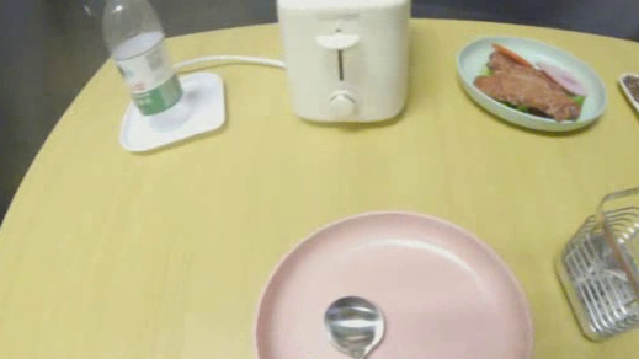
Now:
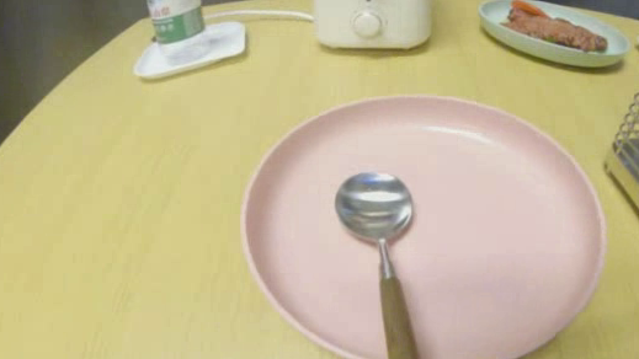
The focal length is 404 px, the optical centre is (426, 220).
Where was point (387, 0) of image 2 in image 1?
[360, 80]
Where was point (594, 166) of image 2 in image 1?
[543, 267]
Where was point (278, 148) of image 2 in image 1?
[274, 275]
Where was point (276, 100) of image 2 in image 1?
[262, 191]
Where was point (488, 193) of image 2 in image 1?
[445, 306]
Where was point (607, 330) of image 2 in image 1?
out of view
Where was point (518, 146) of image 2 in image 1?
[475, 260]
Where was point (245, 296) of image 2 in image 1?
out of view
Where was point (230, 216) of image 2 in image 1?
[243, 326]
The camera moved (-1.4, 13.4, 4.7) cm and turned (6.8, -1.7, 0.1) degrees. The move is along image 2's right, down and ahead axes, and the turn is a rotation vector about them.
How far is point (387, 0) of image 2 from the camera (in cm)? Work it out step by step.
Same point in image 1: (360, 80)
Lens distortion: too large to triangulate
Depth ≈ 33.7 cm
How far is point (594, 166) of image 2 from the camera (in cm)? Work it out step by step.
Same point in image 1: (543, 267)
Lens distortion: too large to triangulate
Depth ≈ 29.6 cm
